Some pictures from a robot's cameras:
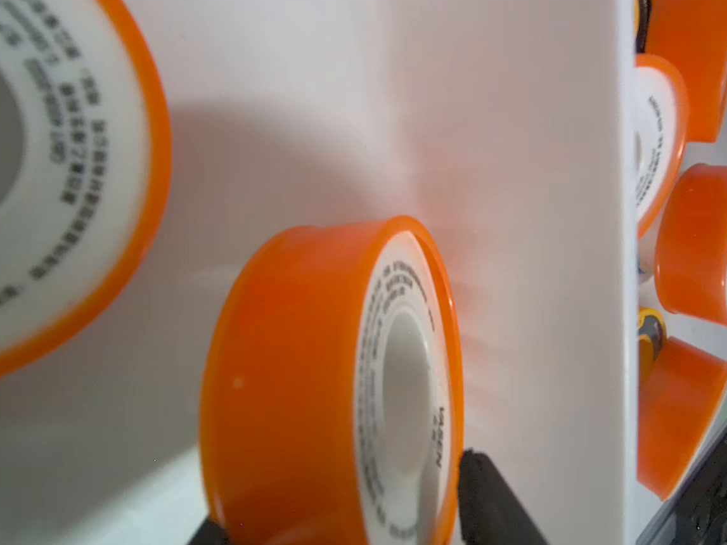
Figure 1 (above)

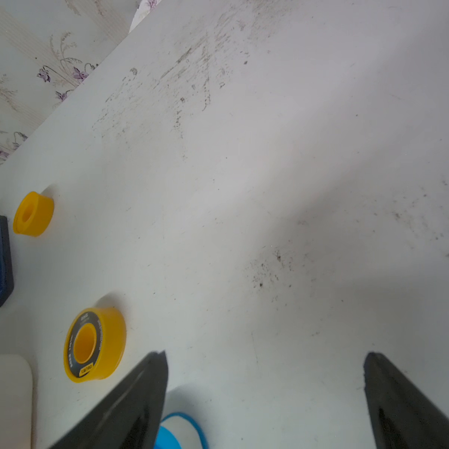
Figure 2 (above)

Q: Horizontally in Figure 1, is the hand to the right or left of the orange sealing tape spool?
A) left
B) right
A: A) left
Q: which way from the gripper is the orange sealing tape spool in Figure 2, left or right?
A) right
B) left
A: B) left
